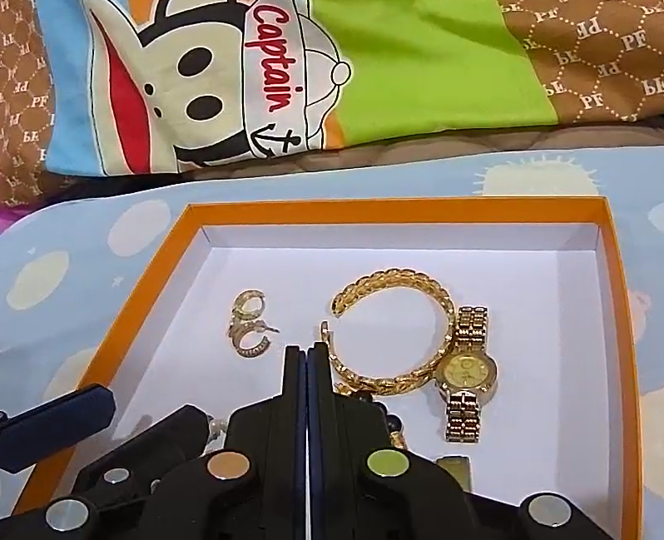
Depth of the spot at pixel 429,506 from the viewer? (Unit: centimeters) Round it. Depth: 7 cm.
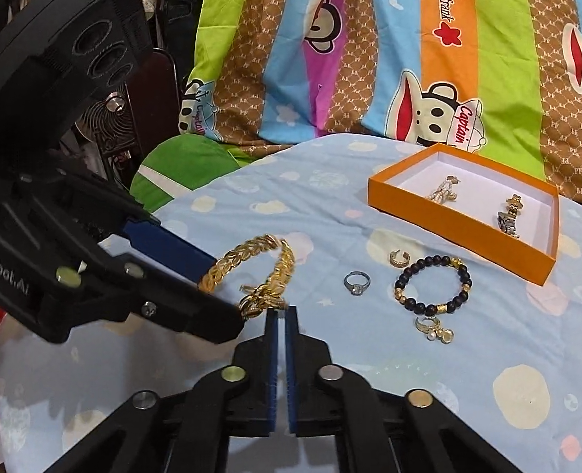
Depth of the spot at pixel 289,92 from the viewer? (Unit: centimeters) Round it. Depth: 64 cm.
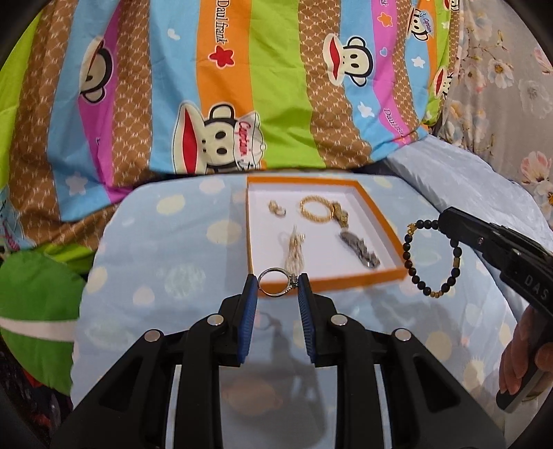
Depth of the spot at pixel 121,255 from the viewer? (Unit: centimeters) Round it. Depth: 23 cm.
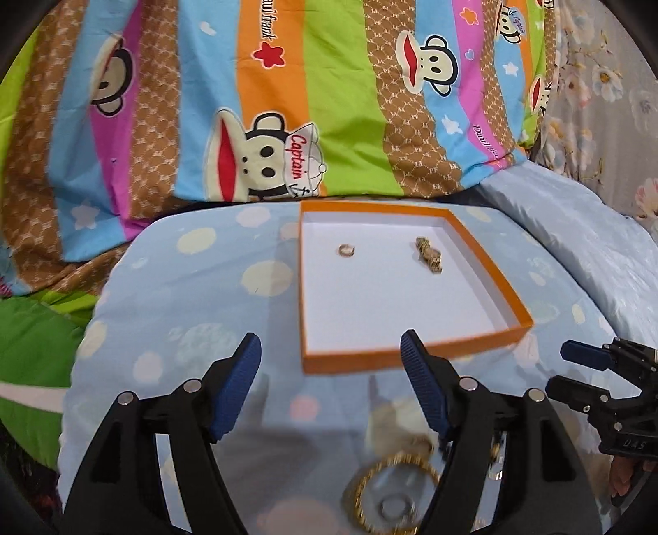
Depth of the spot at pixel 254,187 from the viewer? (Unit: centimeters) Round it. Depth: 39 cm.
